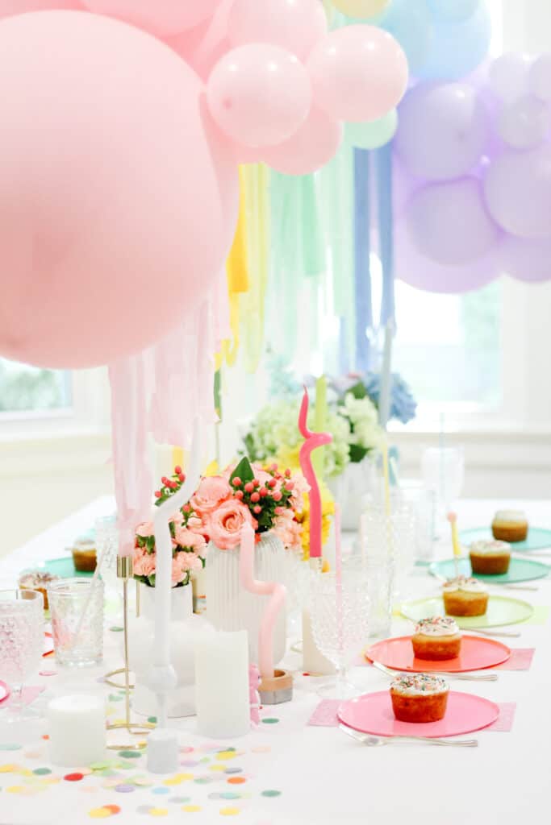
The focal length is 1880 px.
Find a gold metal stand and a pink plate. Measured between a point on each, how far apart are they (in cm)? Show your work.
Gold metal stand: pixel (125, 670), depth ≈ 253.2 cm
Pink plate: pixel (388, 725), depth ≈ 244.2 cm
Offset in the image plane ≈ 35.5 cm
Depth offset = 253.2 − 244.2 = 9.0 cm
Straight-line distance = √(offset in the image plane² + depth offset²) = √(35.5² + 9.0²) = 36.6 cm
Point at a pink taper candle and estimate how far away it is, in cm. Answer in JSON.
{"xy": [311, 476], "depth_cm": 286.8}
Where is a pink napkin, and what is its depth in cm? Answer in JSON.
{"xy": [331, 719], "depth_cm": 248.2}
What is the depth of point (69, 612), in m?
2.689
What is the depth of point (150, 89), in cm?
206.7
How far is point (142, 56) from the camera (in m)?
2.081
